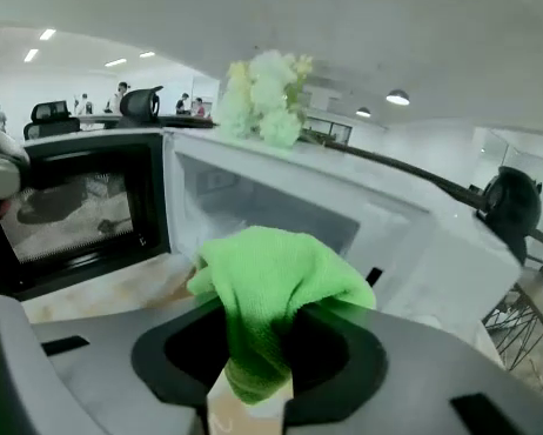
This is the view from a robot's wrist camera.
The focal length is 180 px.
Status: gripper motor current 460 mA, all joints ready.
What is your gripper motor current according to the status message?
My gripper motor current is 460 mA.

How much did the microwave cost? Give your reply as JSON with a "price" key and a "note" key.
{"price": null, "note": "can't tell from the photo"}

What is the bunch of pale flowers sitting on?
The pale flowers are on top of the white microwave.

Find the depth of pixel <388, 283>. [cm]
15.1 cm

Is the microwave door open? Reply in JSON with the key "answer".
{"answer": "yes"}

